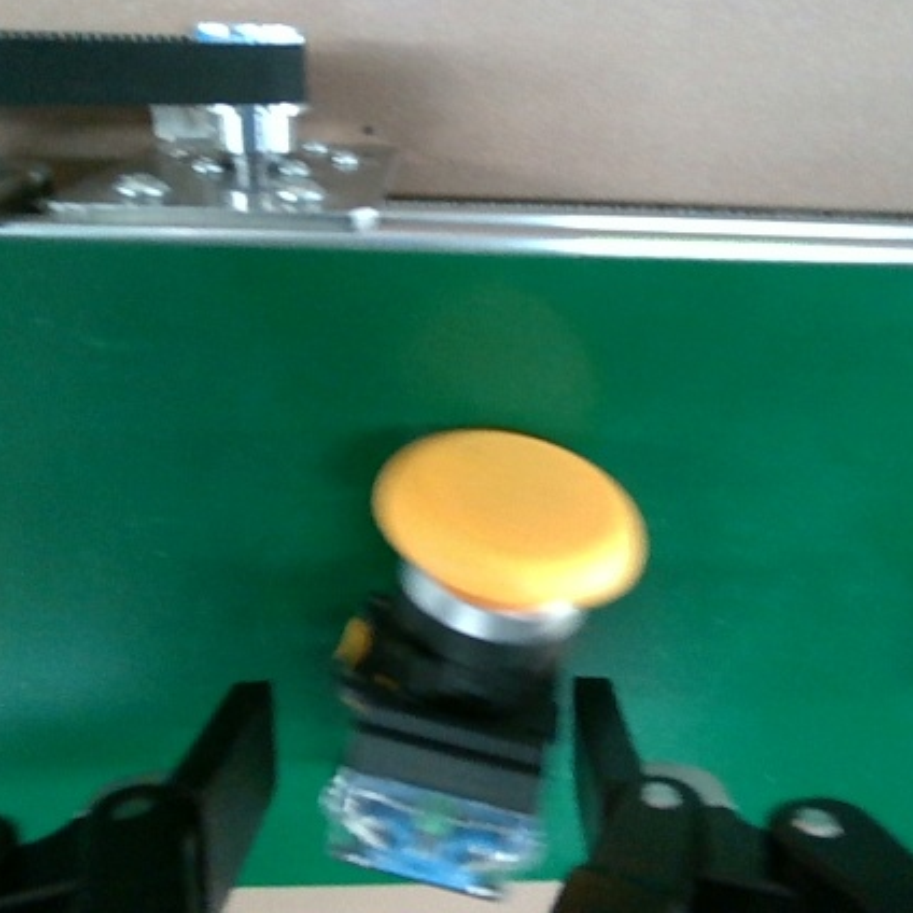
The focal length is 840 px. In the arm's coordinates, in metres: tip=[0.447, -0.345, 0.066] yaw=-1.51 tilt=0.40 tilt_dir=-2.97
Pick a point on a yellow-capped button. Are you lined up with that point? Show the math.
Yellow-capped button: pixel (492, 623)
Spot straight below the gripper: (423, 721)
Error right in the picture ~ 0.012 m
Error up in the picture ~ 0.038 m
Picture right, in the arm's axes = (cos(yaw), sin(yaw)) = (cos(-1.51), sin(-1.51)) = (0.061, -0.998)
Picture up, in the arm's axes = (-sin(yaw), cos(yaw)) = (0.998, 0.061)
Move = error right * picture right + error up * picture up = 0.012 * (0.061, -0.998) + 0.038 * (0.998, 0.061) = (0.039, -0.010) m
Target = tip + move = (0.447, -0.345) + (0.039, -0.010) = (0.486, -0.355) m
Length of the move = sqrt(0.039**2 + (-0.010)**2) = 0.040 m
Lined up (within 0.02 m)? 0.040 >= 0.02, so no
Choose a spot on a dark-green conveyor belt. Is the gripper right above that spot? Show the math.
Dark-green conveyor belt: pixel (39, 485)
Spot straight below the gripper: (423, 721)
Error right in the picture ~ -0.063 m
Error up in the picture ~ 0.055 m
Picture right, in the arm's axes = (cos(yaw), sin(yaw)) = (cos(-1.51), sin(-1.51)) = (0.061, -0.998)
Picture up, in the arm's axes = (-sin(yaw), cos(yaw)) = (0.998, 0.061)
Move = error right * picture right + error up * picture up = -0.063 * (0.061, -0.998) + 0.055 * (0.998, 0.061) = (0.051, 0.066) m
Target = tip + move = (0.447, -0.345) + (0.051, 0.066) = (0.498, -0.279) m
Length of the move = sqrt(0.051**2 + 0.066**2) = 0.083 m
Lined up (within 0.02 m)? 0.083 >= 0.02, so no
